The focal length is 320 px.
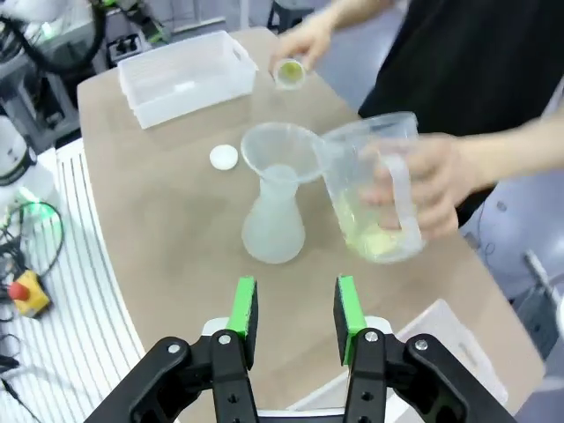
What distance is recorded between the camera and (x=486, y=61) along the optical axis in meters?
0.39

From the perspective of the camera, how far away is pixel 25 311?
48.8 centimetres

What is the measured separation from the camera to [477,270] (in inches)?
20.91

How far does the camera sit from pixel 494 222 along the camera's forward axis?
1.69 metres

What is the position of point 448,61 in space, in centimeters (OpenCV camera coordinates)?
(27.9, -26.3, 44.7)

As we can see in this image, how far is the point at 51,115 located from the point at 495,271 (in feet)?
9.74

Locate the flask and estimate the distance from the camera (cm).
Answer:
[274, 229], 44.2 cm

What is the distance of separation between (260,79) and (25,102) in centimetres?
173.5

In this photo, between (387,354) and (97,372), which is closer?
(387,354)

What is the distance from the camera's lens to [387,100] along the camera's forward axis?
0.62 m

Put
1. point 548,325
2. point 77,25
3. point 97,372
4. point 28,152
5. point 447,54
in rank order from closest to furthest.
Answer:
point 447,54
point 97,372
point 28,152
point 548,325
point 77,25

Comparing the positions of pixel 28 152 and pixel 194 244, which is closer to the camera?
pixel 194 244

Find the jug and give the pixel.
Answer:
[374, 189]

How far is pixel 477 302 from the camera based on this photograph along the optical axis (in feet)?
1.63

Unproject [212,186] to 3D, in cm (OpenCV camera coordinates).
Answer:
(-13.0, -5.5, 57.2)

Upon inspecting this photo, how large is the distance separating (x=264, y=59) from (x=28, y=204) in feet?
2.38

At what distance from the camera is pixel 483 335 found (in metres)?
0.47

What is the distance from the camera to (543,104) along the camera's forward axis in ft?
1.26

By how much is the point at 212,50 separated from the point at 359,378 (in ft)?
2.77
